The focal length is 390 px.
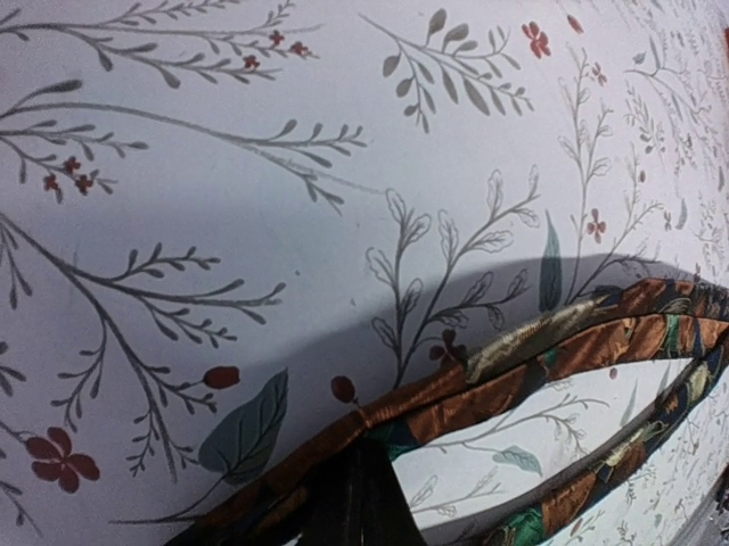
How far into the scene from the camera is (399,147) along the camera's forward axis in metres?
0.10

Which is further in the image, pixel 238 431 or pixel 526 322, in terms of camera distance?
pixel 526 322

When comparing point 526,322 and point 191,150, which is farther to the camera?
point 526,322

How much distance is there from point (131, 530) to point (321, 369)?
7.0 centimetres

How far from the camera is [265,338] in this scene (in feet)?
0.29

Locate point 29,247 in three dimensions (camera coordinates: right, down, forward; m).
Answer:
(-0.075, -0.005, 0.065)

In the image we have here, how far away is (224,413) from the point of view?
0.276 ft

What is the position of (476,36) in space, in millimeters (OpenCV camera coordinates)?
(40, -79, 113)

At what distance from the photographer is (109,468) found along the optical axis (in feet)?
0.24

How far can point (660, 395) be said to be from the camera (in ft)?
0.57

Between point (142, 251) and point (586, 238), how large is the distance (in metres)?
0.15

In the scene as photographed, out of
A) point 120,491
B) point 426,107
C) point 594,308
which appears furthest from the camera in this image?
point 594,308

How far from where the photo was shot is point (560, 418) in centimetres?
13.3

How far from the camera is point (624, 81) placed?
155 mm

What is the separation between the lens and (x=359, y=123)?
0.316 feet

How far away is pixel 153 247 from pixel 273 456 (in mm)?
59

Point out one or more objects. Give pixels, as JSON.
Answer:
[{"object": "tie", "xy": [548, 354]}]
